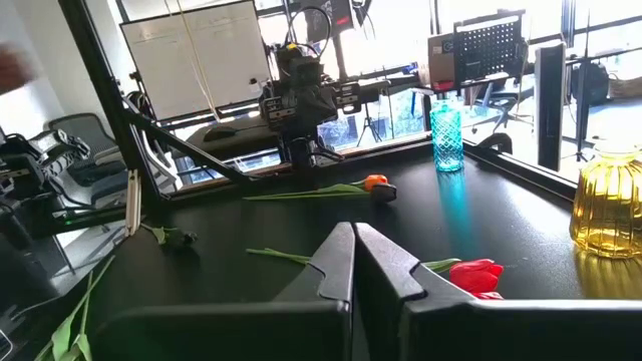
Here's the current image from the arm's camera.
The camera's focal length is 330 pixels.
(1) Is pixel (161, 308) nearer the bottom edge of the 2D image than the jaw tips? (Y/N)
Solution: Y.
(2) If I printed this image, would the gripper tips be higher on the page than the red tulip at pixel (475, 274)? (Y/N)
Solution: Y.
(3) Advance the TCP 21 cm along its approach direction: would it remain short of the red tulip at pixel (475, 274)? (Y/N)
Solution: N.
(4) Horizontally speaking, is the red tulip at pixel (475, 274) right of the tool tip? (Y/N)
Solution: Y.
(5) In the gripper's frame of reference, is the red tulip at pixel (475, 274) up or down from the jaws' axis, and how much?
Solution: Down 13.4 cm.
